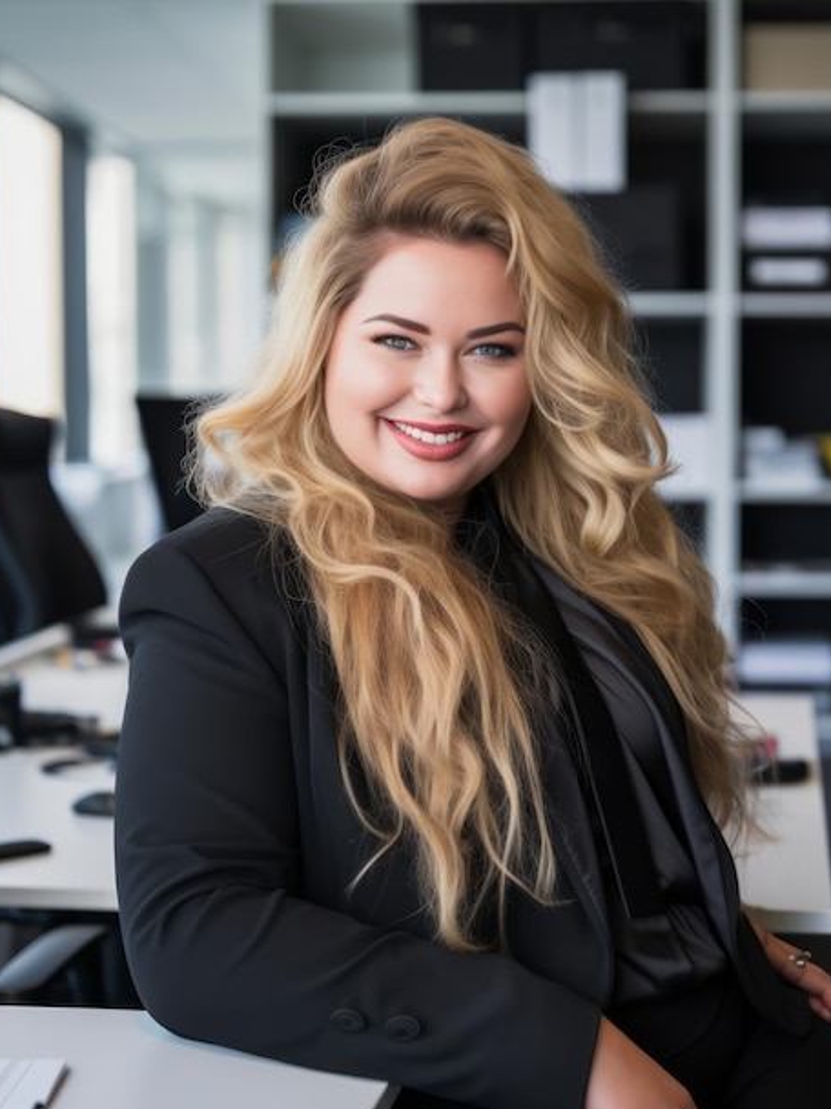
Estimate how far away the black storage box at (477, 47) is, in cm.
468.4
